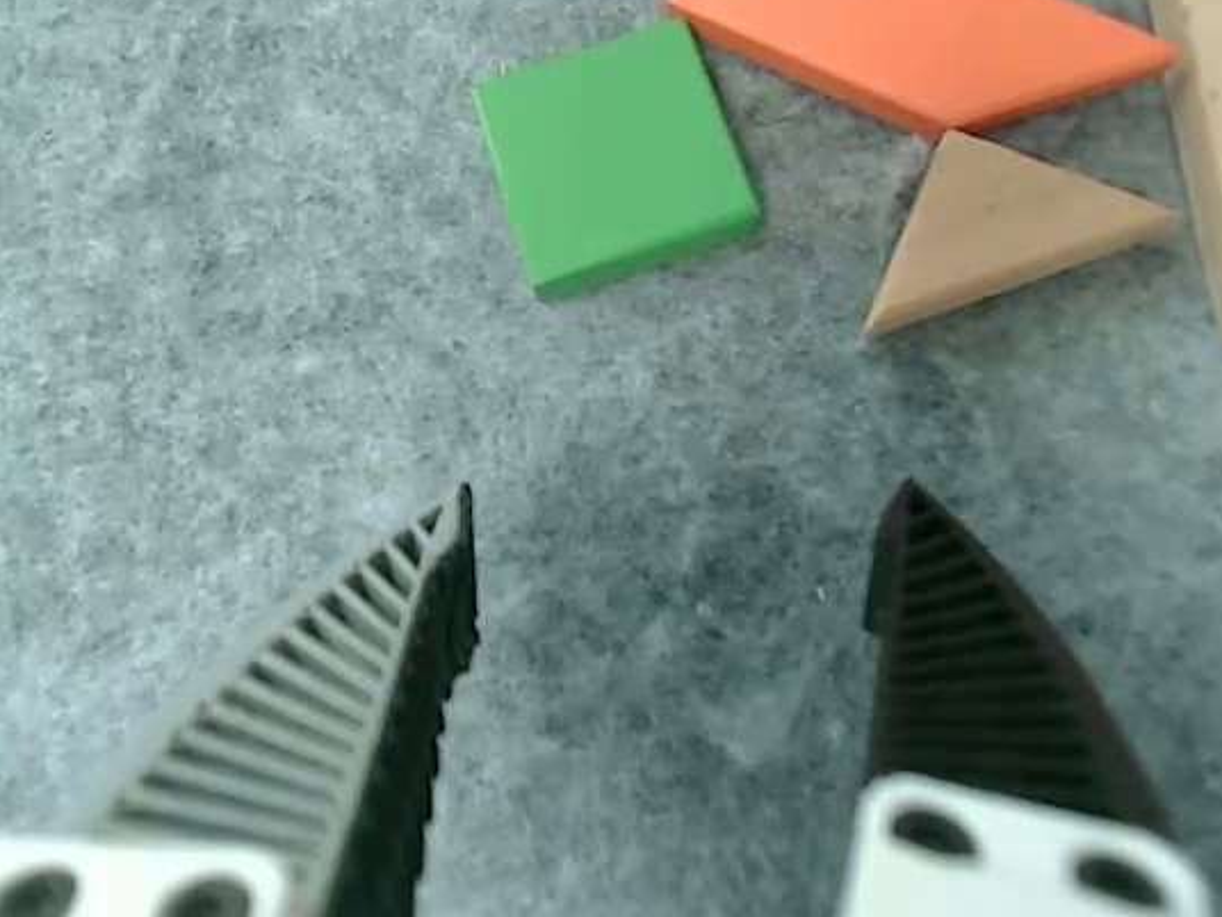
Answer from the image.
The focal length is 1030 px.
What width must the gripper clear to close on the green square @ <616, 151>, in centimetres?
Close to 3.2cm.
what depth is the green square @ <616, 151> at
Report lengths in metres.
The camera is 0.143m from the green square @ <616, 151>.
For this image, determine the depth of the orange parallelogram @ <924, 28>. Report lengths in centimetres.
Approximately 14.7cm.
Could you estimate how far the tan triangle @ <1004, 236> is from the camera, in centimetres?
Looks like 13.7cm.
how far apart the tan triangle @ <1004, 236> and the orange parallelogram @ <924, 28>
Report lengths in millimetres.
Somewhere around 33mm.
